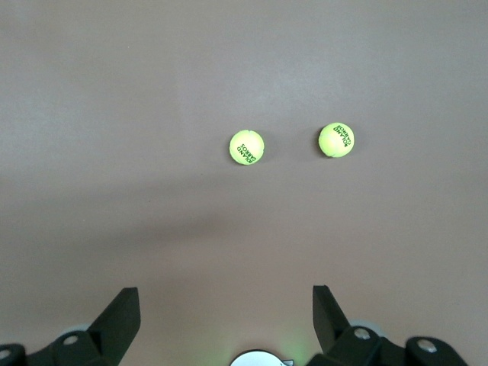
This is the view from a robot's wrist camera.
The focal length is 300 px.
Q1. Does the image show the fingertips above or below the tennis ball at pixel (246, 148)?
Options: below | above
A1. below

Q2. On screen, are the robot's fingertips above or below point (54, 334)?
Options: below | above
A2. above

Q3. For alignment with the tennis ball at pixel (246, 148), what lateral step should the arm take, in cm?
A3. Right by 1.7 cm.

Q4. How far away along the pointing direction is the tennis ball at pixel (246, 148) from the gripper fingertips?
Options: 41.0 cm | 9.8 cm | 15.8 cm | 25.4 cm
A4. 41.0 cm

